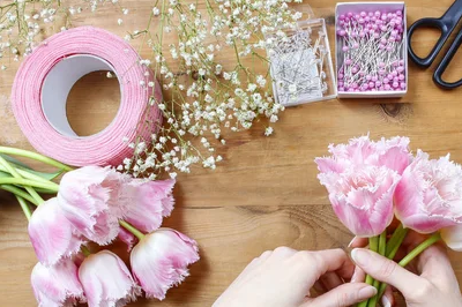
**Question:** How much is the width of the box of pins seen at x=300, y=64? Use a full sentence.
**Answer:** The width of the box of pins seen at x=300, y=64 is 62 mm.

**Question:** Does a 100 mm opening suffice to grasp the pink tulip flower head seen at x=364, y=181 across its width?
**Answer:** Yes.

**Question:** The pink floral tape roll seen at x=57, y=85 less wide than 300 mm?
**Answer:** Yes.

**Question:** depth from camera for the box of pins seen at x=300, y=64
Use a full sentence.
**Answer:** The camera sees the box of pins seen at x=300, y=64 at a depth of 786 mm.

